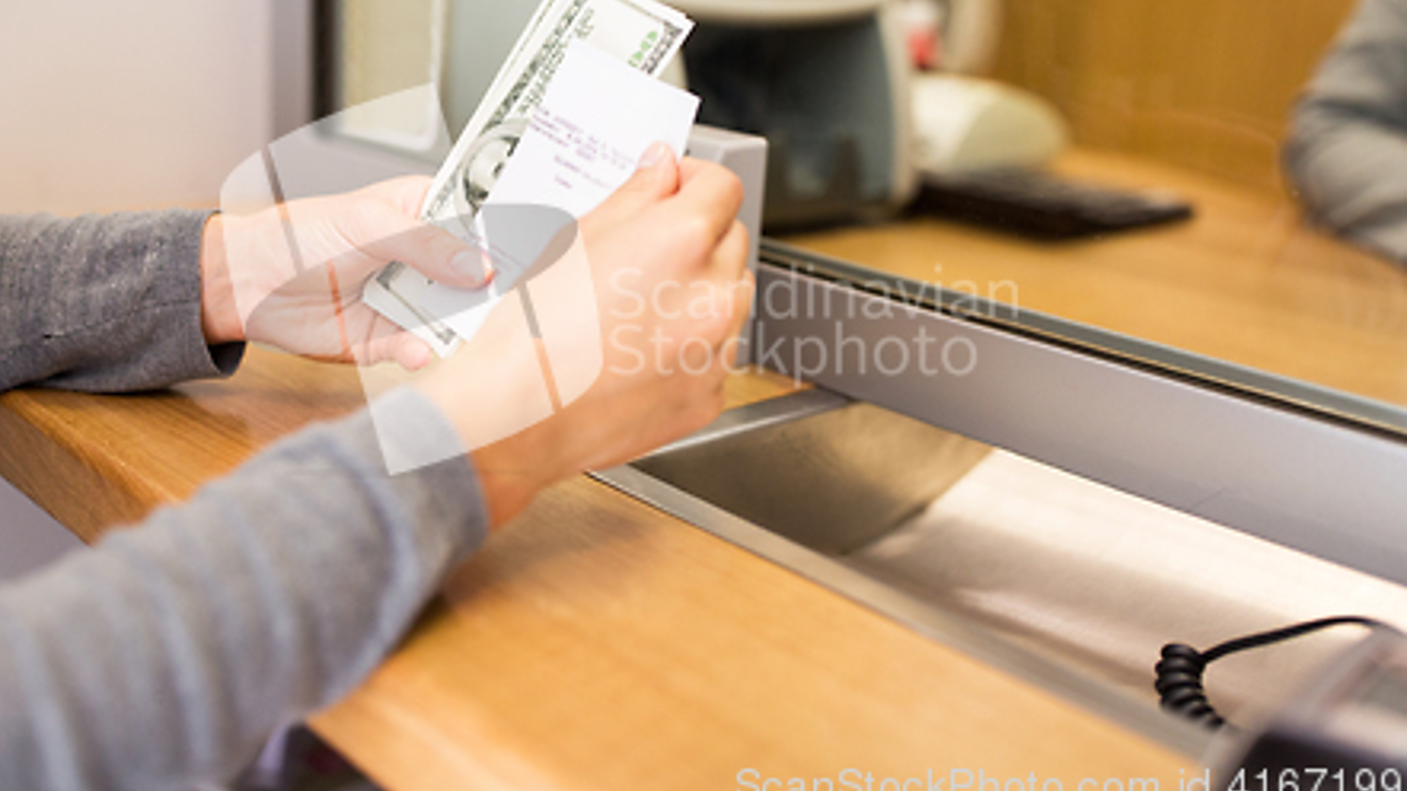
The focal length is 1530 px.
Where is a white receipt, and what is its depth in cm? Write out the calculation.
Position in the image: (566, 167)
Edge pixels: (441, 320), (646, 74)
Apparent size = sqrt((646 - 441)^2 + (320 - 74)^2) = 320 px
Real size ≈ 11.4 cm
Distance from the camera = focal length * real size / apparent size = 1530 * 11.4 / 320 = 54.5 cm
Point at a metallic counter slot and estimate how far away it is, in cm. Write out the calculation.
Position in the image: (850, 505)
Edge pixels: (697, 435), (1207, 741)
Apparent size = sqrt((1207 - 697)^2 + (741 - 435)^2) = 595 px
Real size ≈ 25.4 cm
Distance from the camera = focal length * real size / apparent size = 1530 * 25.4 / 595 = 65.3 cm
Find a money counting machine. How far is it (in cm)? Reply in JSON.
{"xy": [741, 46], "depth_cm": 85.2}
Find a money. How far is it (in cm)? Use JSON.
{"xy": [512, 116], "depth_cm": 57.0}
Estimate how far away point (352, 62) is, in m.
0.927
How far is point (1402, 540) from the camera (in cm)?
53.8
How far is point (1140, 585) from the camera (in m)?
0.624
